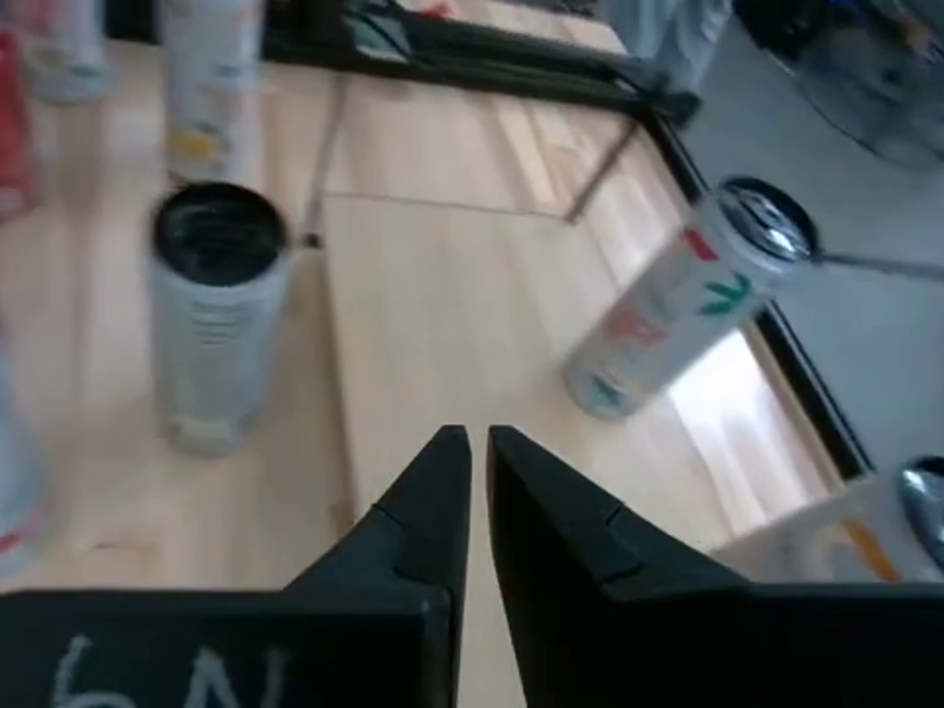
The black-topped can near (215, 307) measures 2.0 inches across.
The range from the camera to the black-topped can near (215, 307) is 9.6 inches.
